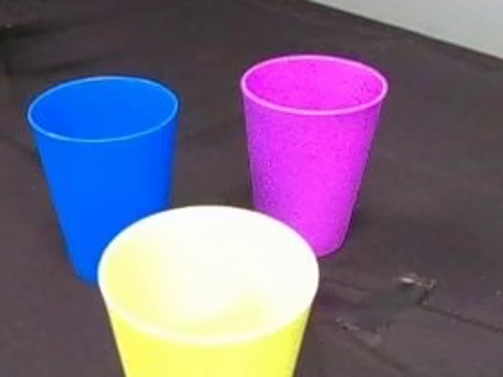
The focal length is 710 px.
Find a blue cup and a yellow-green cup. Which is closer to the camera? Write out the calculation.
Blue cup: at (85, 121), depth ≈ 32.9 cm
Yellow-green cup: at (205, 286), depth ≈ 23.7 cm
Depths: 23.7 < 32.9
Answer: yellow-green cup
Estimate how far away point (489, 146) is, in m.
0.42
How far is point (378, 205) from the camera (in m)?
0.38
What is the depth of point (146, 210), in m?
0.30
